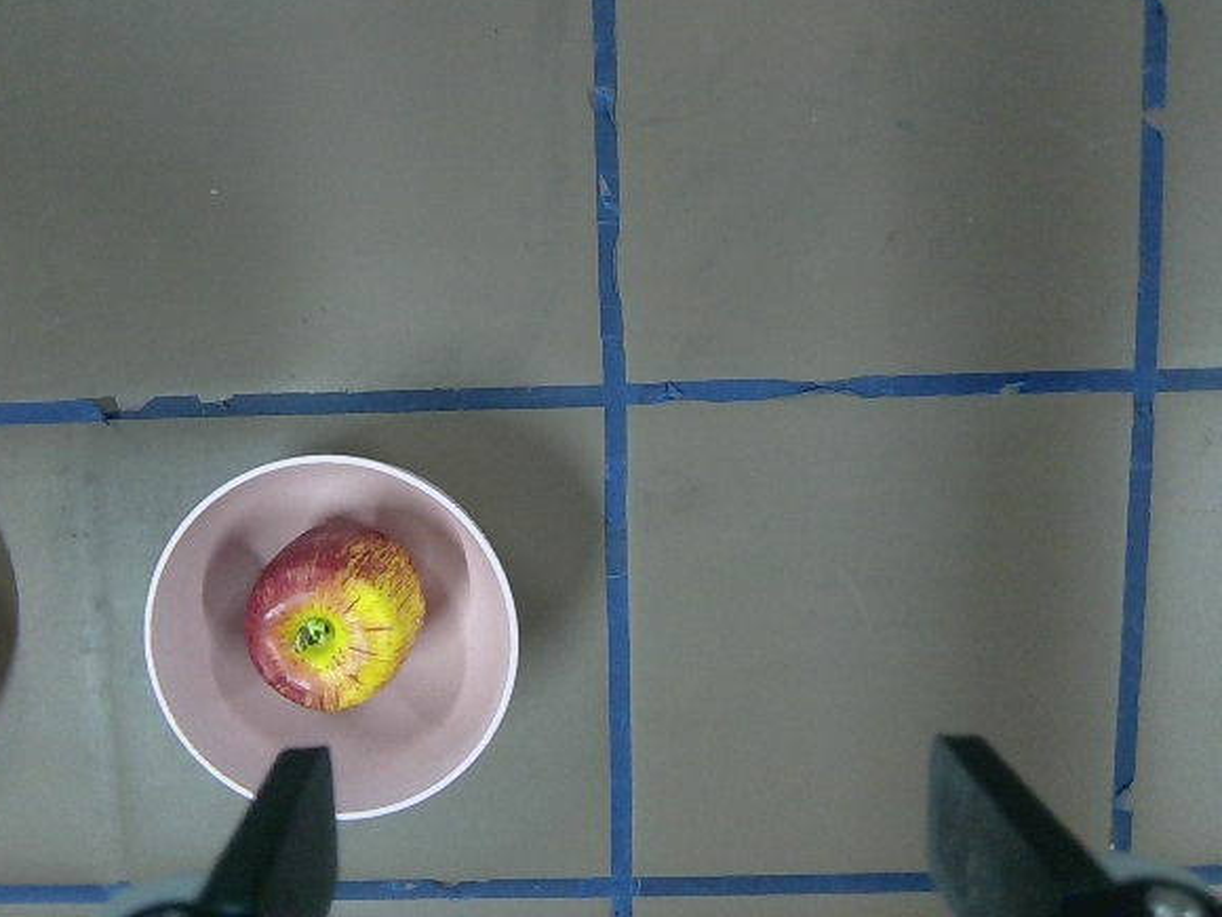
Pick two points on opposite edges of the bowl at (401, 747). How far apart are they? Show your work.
True size ≈ 14.7 cm
Opposite edges: (151, 590), (512, 676)
Size in the image = √((512 − 151)² + (676 − 590)²) = 371 px
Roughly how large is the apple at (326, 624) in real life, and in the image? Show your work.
True size ≈ 7.6 cm
Opposite edges: (269, 682), (403, 548)
Size in the image = √((403 − 269)² + (682 − 548)²) = 190 px
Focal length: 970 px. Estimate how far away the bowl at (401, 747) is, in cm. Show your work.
Distance from the camera = focal length × true size ÷ size in the image = 970 × 14.7 ÷ 371 = 38.4 cm
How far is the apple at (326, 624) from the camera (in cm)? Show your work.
Distance from the camera = focal length × true size ÷ size in the image = 970 × 7.6 ÷ 190 = 38.8 cm
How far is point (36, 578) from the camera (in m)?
0.452
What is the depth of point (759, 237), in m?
0.426
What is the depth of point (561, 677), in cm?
45.4
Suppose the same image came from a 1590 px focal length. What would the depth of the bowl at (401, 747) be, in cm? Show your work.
Distance from the camera = focal length × true size ÷ size in the image = 1590 × 14.7 ÷ 371 = 63.0 cm
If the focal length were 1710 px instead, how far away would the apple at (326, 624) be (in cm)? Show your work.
Distance from the camera = focal length × true size ÷ size in the image = 1710 × 7.6 ÷ 190 = 68.4 cm
